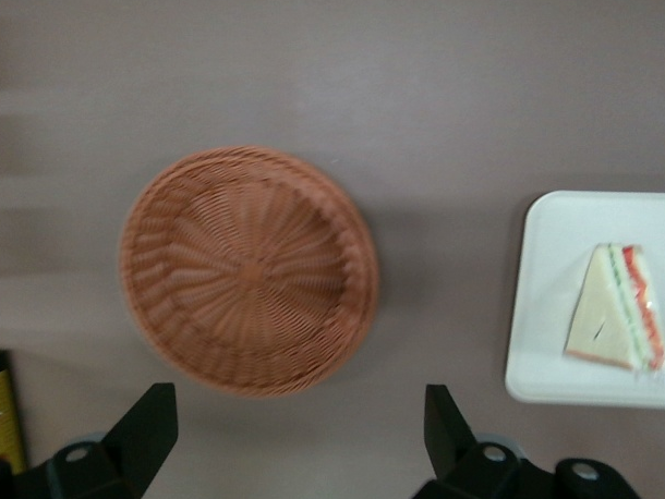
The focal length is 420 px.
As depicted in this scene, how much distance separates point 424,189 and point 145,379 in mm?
449

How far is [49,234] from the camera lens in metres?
0.54

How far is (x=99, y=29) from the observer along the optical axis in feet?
1.57

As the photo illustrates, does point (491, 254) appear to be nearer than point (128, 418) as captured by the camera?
No

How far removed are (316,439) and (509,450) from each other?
0.52m

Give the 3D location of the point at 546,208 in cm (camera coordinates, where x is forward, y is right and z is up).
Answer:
(48.0, 24.5, 4.7)

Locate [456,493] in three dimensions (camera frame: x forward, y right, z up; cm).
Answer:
(8.3, 2.5, -4.9)

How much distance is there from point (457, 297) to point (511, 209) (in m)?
0.12

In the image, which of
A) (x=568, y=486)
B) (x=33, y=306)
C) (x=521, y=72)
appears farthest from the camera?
(x=33, y=306)

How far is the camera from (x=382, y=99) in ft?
1.55

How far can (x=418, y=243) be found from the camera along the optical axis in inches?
19.87

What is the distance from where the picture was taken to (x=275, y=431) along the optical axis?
581mm

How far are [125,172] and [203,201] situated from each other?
0.348 feet

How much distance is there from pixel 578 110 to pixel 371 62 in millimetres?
232

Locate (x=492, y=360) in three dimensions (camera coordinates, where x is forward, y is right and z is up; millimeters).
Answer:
(532, 203, -141)

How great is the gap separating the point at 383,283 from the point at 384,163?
0.14m

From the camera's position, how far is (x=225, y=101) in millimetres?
484

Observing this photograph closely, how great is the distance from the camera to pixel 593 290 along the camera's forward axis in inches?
19.62

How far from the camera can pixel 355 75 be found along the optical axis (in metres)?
0.47

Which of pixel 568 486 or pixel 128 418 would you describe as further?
pixel 128 418

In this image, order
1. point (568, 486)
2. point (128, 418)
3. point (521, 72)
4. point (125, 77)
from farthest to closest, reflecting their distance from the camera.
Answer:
point (125, 77)
point (521, 72)
point (128, 418)
point (568, 486)

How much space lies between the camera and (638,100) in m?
0.45

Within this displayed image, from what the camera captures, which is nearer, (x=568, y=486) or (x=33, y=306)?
(x=568, y=486)
